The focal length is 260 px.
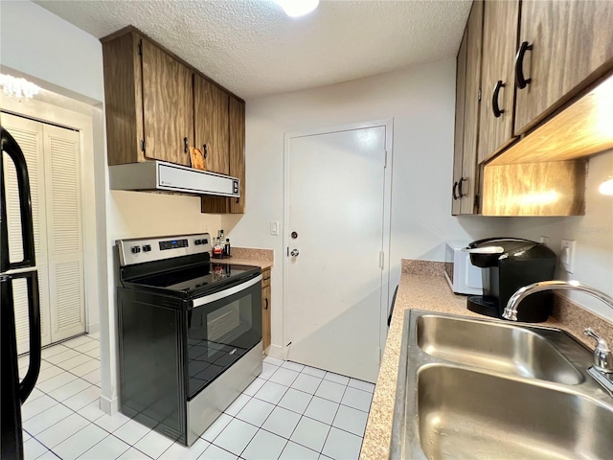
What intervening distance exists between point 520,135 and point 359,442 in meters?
1.72

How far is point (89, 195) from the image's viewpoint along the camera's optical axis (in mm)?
2723

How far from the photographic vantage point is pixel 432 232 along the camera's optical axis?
187cm

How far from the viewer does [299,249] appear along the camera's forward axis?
2.25 metres

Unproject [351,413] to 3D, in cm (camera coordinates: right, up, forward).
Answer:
(30, -122, 175)

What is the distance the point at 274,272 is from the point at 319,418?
3.70ft

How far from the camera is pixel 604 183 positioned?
2.80 feet

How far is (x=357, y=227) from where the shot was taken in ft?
6.75

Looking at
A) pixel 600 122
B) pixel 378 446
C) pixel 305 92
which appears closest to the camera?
pixel 378 446

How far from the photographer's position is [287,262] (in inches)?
90.7

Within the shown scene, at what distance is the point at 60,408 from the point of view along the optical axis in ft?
5.72

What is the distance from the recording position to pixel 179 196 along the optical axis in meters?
2.23

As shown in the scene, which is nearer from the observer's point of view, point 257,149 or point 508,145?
point 508,145

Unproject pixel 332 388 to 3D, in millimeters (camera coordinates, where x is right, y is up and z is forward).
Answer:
(200, -1206, 1995)

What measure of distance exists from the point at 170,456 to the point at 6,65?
2097mm

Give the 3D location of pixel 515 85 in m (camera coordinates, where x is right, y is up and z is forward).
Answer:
(0.55, 0.38, 0.69)

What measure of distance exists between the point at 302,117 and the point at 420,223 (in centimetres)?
129

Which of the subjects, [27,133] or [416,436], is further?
[27,133]

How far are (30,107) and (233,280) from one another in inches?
96.9

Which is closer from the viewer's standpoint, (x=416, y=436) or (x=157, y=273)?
(x=416, y=436)

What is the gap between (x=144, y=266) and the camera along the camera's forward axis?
179 cm

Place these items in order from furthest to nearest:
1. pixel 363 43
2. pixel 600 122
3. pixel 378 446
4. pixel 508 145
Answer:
pixel 363 43 → pixel 508 145 → pixel 600 122 → pixel 378 446

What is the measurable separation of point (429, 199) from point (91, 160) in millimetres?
3312
